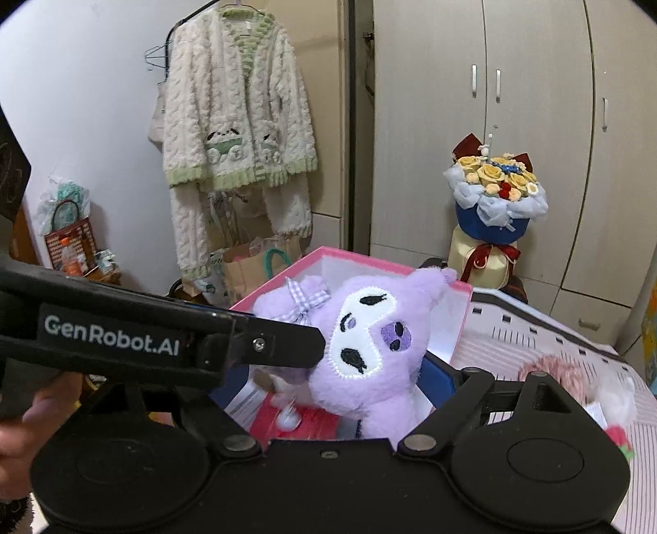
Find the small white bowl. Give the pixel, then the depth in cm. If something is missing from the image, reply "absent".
absent
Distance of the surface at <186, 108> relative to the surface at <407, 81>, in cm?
approx. 66.3 centimeters
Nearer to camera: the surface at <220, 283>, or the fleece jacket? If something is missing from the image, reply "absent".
the fleece jacket
